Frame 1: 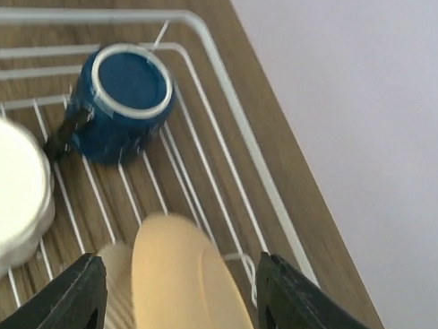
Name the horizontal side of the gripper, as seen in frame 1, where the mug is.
left
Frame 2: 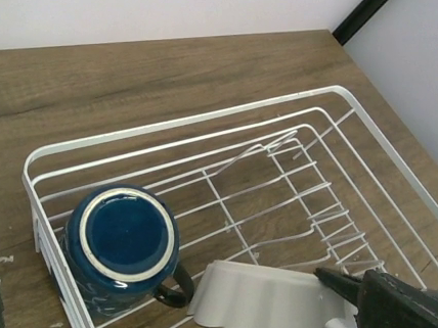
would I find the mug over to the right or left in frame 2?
left
